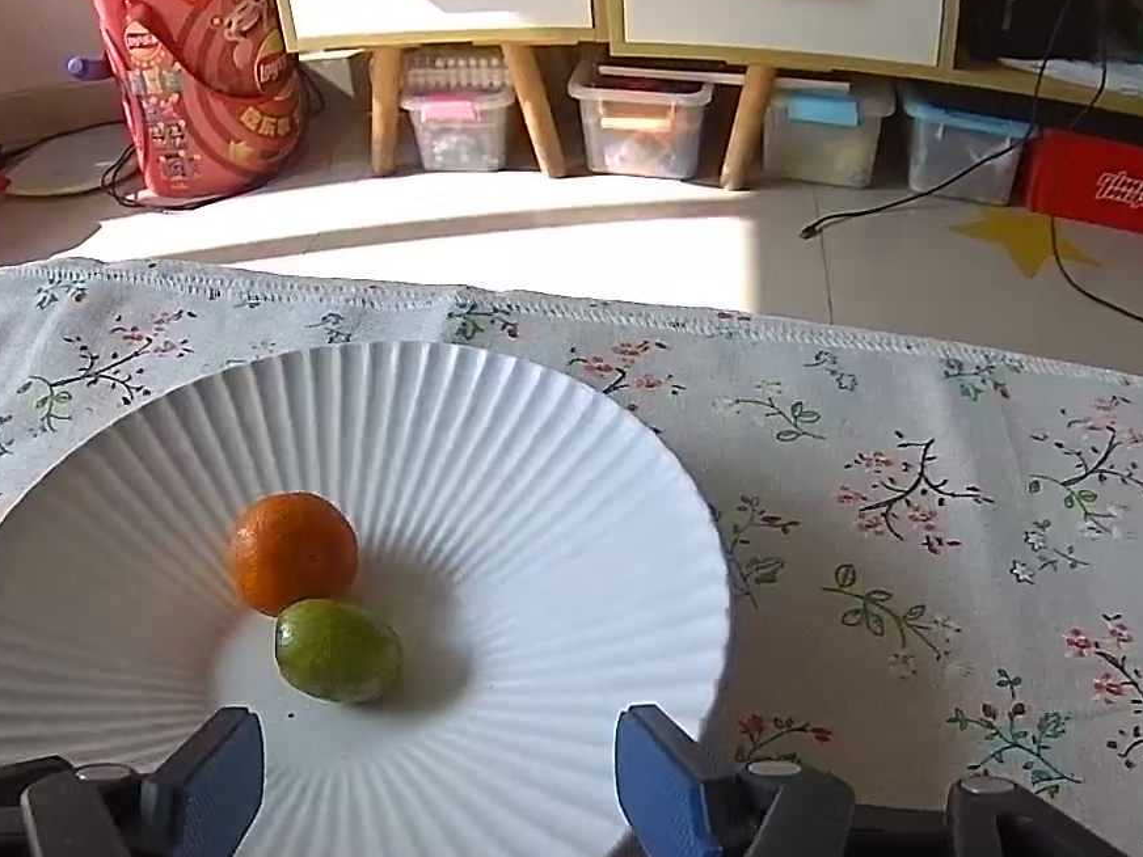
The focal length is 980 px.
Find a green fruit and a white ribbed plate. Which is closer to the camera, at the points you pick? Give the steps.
Green fruit: pixel (338, 649), depth ≈ 25.1 cm
White ribbed plate: pixel (511, 463), depth ≈ 29.3 cm
Compare the depths: 25.1 < 29.3
Closer: green fruit
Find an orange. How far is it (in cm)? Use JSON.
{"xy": [292, 552], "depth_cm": 26.7}
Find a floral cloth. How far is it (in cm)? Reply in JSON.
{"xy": [1100, 594], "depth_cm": 26.6}
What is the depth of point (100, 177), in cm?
135.5
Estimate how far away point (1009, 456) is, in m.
0.32
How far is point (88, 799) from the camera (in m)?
0.09
